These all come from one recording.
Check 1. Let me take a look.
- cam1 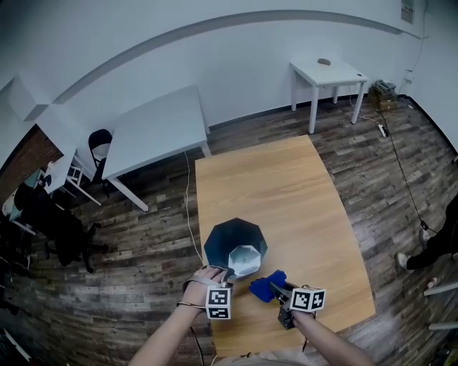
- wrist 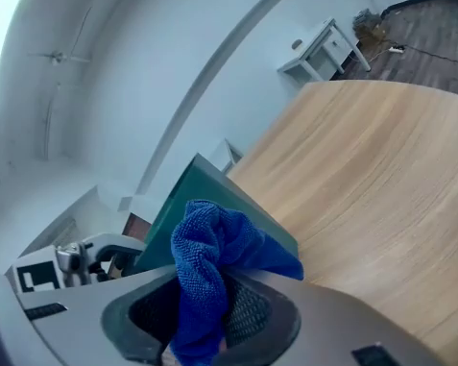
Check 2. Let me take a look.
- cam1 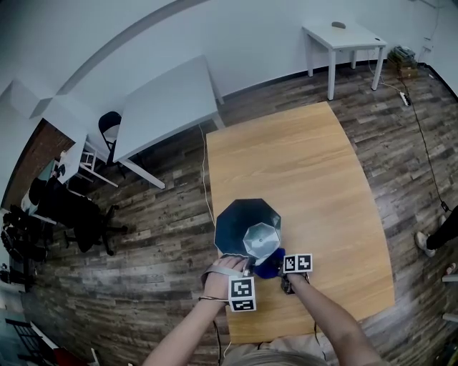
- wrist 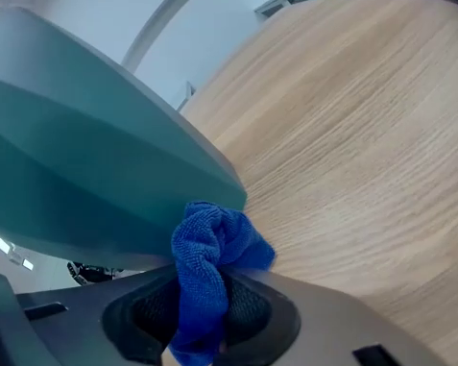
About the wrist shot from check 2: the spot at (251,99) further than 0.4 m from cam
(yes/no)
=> No
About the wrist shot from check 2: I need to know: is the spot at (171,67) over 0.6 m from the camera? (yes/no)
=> Yes
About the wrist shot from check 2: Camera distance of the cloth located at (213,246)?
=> About 0.08 m
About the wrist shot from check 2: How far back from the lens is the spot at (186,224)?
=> About 0.08 m
